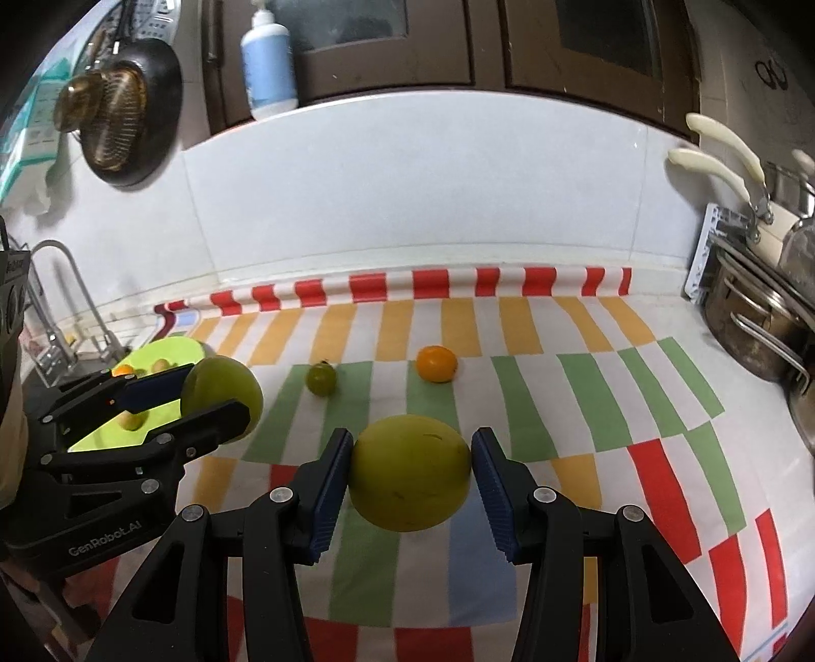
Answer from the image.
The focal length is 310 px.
**Estimate the orange seen at (437, 364)'s real width, not how big it looks in the image.**
3.5cm

**Which lies at the greater depth: the yellow-green fruit seen at (408, 479) or the orange seen at (437, 364)?**
the orange

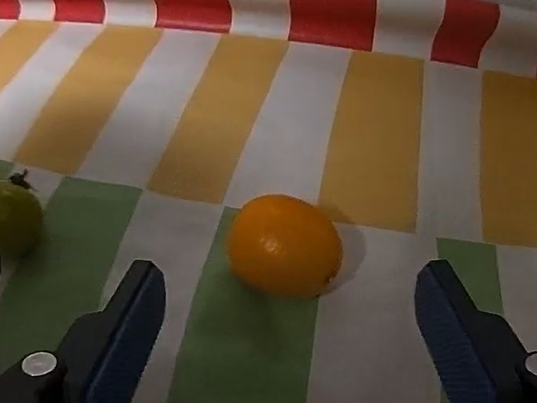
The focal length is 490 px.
**Estimate the small orange seen at (284, 247)'s real width, not how big it looks in the image.**
3.5cm

